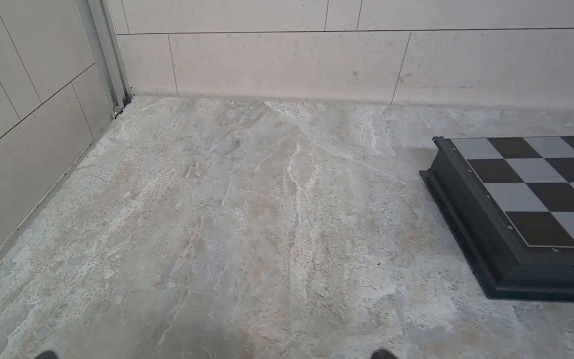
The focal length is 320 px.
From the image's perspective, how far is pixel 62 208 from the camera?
279 mm

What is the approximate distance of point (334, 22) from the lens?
403 mm

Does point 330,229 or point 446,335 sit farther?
point 330,229

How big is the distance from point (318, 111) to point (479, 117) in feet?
0.573

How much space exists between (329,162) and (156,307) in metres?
0.210

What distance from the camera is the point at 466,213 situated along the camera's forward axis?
27.4 cm

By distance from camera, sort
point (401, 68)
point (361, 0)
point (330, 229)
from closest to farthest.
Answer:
point (330, 229) < point (361, 0) < point (401, 68)

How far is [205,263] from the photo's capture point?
24.6 centimetres

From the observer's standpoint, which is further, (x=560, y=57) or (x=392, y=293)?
(x=560, y=57)

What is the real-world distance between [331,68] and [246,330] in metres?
0.330

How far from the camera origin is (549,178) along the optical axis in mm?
277

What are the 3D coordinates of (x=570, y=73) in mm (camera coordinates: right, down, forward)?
(303, -111, 425)

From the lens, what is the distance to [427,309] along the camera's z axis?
0.236 meters

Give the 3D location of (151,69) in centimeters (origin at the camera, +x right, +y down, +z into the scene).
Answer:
(-20.7, -15.6, 45.2)

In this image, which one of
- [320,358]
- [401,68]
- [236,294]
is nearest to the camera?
[320,358]

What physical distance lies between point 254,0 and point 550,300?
1.230 ft

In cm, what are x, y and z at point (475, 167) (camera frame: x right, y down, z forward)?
(14.1, -0.9, 28.4)

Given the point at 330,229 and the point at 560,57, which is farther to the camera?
the point at 560,57

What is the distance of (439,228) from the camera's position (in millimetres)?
285

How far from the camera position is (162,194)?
0.297 m

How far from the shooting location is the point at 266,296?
232 mm

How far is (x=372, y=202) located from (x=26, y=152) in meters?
0.364

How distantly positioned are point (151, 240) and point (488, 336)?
0.789ft
